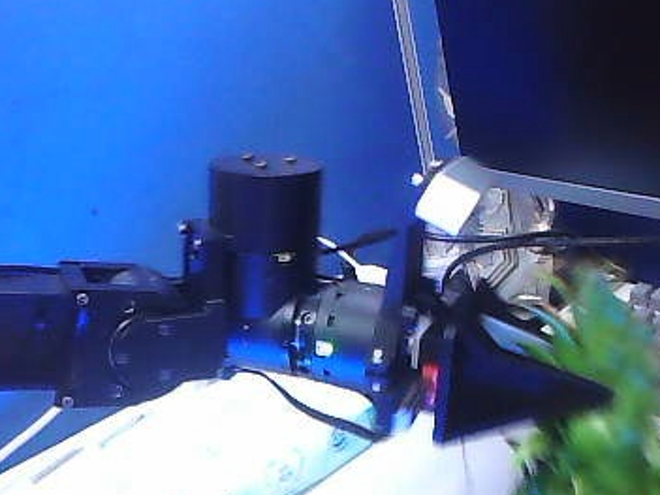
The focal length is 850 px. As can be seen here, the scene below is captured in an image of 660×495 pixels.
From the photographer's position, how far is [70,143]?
74.1cm

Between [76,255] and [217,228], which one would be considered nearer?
[217,228]

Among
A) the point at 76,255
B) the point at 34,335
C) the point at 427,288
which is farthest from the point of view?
the point at 76,255

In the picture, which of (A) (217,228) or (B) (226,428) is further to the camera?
(B) (226,428)

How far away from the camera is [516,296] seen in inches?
30.69

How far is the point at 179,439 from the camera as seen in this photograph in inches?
26.27

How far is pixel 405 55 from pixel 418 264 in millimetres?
574

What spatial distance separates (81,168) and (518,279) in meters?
0.400

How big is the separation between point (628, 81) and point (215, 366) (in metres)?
0.319

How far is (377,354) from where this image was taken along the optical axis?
411 millimetres

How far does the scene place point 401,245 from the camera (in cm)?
41.5

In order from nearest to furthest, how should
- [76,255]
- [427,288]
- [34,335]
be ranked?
[34,335] < [427,288] < [76,255]

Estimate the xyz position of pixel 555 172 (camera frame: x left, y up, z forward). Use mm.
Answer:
(-167, 56, 626)

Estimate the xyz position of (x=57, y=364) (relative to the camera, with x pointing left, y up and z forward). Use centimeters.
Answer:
(12.7, -5.4, 40.8)

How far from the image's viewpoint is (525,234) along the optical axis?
2.444ft

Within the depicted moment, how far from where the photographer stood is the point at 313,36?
0.869 m

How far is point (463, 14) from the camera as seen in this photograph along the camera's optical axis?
624 millimetres

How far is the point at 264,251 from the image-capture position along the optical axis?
42.7cm

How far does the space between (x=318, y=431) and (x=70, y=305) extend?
305 mm

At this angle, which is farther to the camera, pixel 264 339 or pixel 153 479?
pixel 153 479

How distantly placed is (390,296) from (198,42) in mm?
458

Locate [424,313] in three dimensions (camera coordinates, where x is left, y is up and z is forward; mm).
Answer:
(-46, -32, 419)

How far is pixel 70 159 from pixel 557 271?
1.444 ft
